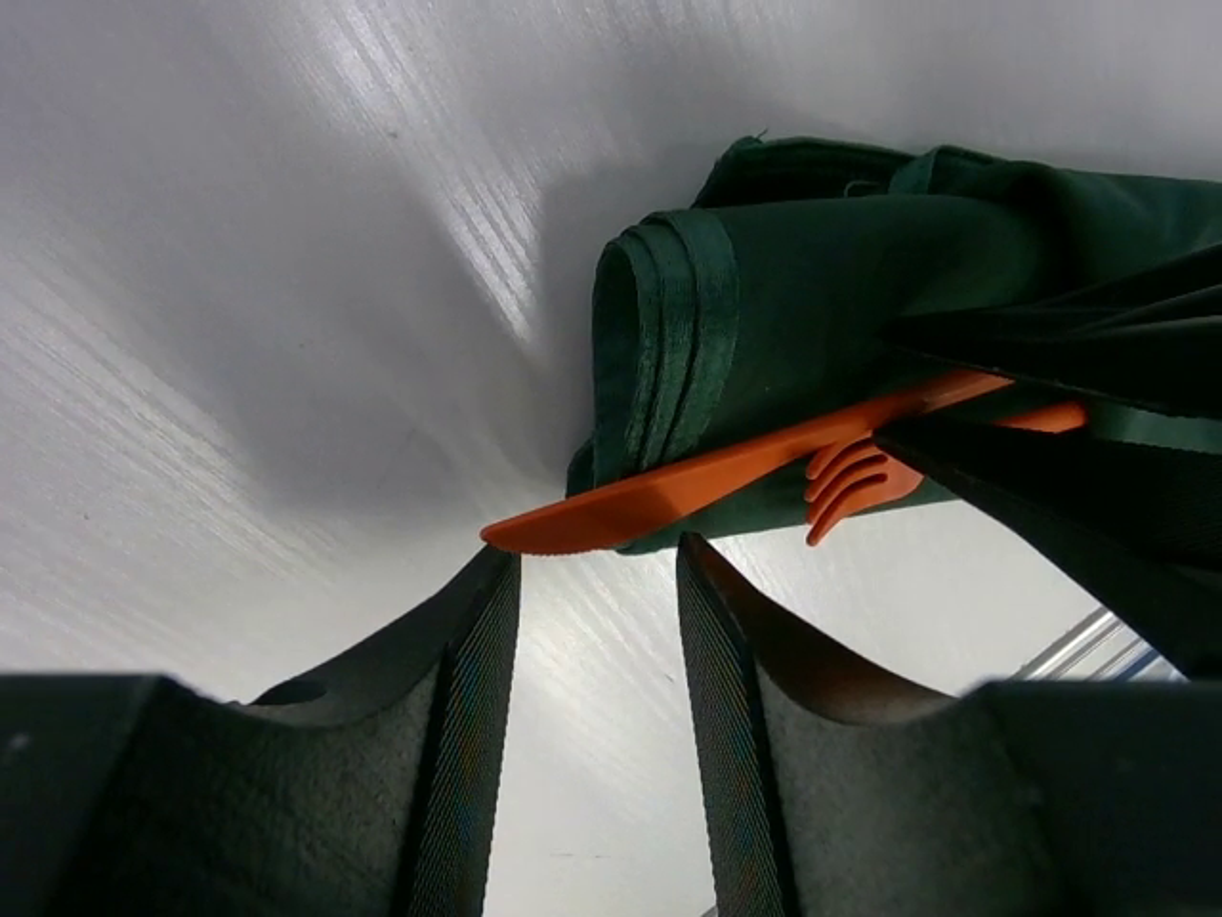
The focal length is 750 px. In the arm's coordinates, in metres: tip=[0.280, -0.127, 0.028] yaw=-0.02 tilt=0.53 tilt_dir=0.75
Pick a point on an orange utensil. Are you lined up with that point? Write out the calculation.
Orange utensil: at (854, 476)
Going straight down, the gripper lands at: (564, 508)
Error right in the picture ≈ 0.055 m
Error up in the picture ≈ 0.010 m
Picture right, in the arm's axes = (cos(yaw), sin(yaw)) = (cos(-0.02), sin(-0.02)) = (1.000, -0.020)
Picture up, in the arm's axes = (-sin(yaw), cos(yaw)) = (0.020, 1.000)
Move = error right × picture right + error up × picture up = 0.055 × (1.000, -0.020) + 0.010 × (0.020, 1.000) = (0.055, 0.009) m
New position = tip + move = (0.280, -0.127) + (0.055, 0.009) = (0.335, -0.118) m
Distance to move = √(0.055² + 0.009²) = 0.056 m
Lined up (within 0.02 m)? 0.056 ≥ 0.02, so no
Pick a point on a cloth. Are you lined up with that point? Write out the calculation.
Cloth: at (745, 304)
Going straight down, the gripper lands at: (564, 508)
Error right in the picture ≈ 0.023 m
Error up in the picture ≈ 0.050 m
Picture right, in the arm's axes = (cos(yaw), sin(yaw)) = (cos(-0.02), sin(-0.02)) = (1.000, -0.020)
Picture up, in the arm's axes = (-sin(yaw), cos(yaw)) = (0.020, 1.000)
Move = error right × picture right + error up × picture up = 0.023 × (1.000, -0.020) + 0.050 × (0.020, 1.000) = (0.024, 0.050) m
New position = tip + move = (0.280, -0.127) + (0.024, 0.050) = (0.304, -0.077) m
Distance to move = √(0.024² + 0.050²) = 0.055 m
Lined up (within 0.02 m)? 0.055 ≥ 0.02, so no
